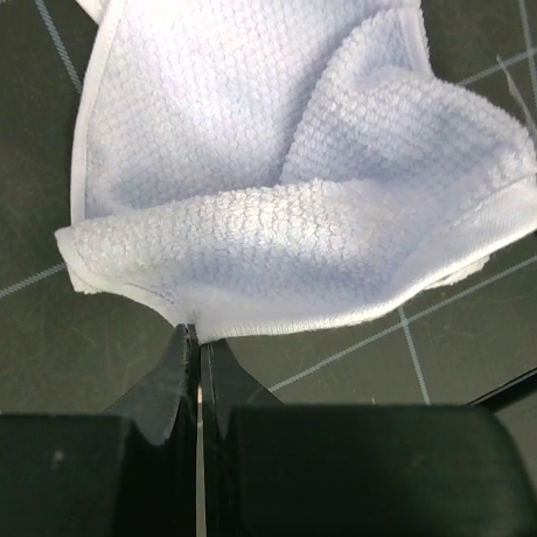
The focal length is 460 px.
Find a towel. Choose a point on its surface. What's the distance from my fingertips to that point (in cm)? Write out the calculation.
Where the fingertips would meet: at (199, 339), depth ≈ 14.9 cm
Towel: at (280, 172), depth ≈ 20.4 cm
Forward = object depth − fingertip depth = 20.4 − 14.9 = 5.5 cm
Right of the fingertips ≈ 3.5 cm
Down from the fingertips ≈ -6.7 cm
Distance = √(forward² + right² + down²) = √(5.5² + 3.5² + (-6.7)²) = 9.3 cm
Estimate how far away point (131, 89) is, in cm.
19.0
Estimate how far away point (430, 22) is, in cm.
21.6
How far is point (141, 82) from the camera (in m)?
0.191
